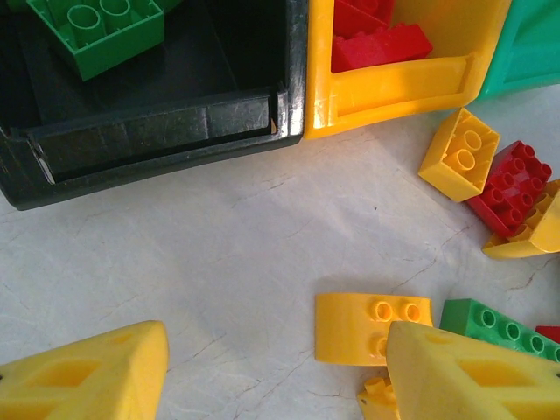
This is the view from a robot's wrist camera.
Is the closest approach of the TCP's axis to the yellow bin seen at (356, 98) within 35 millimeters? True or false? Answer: False.
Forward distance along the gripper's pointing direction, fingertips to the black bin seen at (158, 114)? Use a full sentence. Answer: Depth-wise, along the approach, the black bin seen at (158, 114) lies in front of the fingers by 65 millimeters.
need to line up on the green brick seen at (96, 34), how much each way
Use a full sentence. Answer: The alignment correction needed for the green brick seen at (96, 34) in the tool frame is 82 millimeters left and 77 millimeters up.
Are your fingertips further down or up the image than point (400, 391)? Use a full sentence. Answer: In the image, the fingertips appear further up.
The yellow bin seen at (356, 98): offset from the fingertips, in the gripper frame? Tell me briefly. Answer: Shift 39 millimeters right, 49 millimeters up and 105 millimeters forward.
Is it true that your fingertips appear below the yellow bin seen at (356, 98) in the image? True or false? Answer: True.
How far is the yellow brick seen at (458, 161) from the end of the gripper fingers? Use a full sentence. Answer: Right now, the yellow brick seen at (458, 161) is 163 millimeters from the gripper tips.
